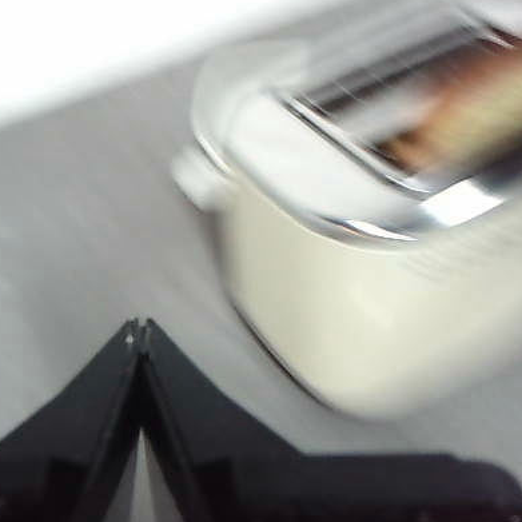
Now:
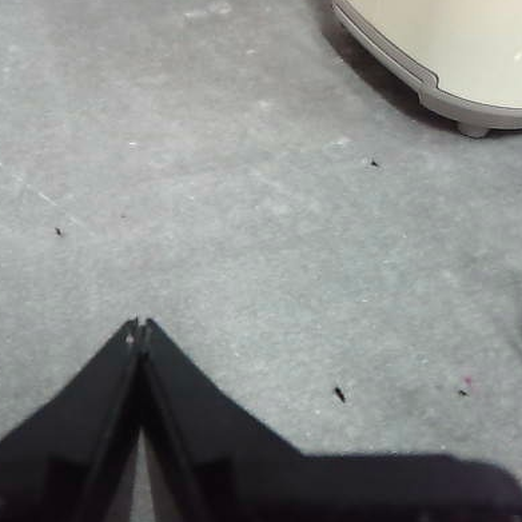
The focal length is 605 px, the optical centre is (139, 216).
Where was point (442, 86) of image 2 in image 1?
[304, 379]
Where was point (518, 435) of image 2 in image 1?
out of view
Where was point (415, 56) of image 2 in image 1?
[283, 358]
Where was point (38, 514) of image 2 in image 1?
on the gripper
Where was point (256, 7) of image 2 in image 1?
[173, 277]
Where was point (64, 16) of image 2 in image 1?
[35, 318]
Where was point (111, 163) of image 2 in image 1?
hidden
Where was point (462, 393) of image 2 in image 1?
out of view
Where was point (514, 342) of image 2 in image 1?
out of view
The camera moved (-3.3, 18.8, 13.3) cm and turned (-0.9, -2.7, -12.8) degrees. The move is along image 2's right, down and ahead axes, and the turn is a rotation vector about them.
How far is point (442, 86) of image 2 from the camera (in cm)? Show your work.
In image 1: (304, 379)
Lens distortion: small
Without the rotation = (304, 379) rotated by (0.9, 2.7, 12.8) degrees = (294, 407)
Shift in y = 407 - 86 = 321 px
Pixels from centre = 407 - 216 = 191 px
Depth = (focal length * move down - pixels from centre * move ahead) / shift = (605 * 18.8 - 191 * 13.3) / 321 = (11374 - 2540.3) / 321 = 8833.7 / 321 = 27.5 cm
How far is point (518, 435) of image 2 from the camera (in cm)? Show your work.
In image 1: out of view, so can't triangulate
Depth by eye: about 18.7 cm
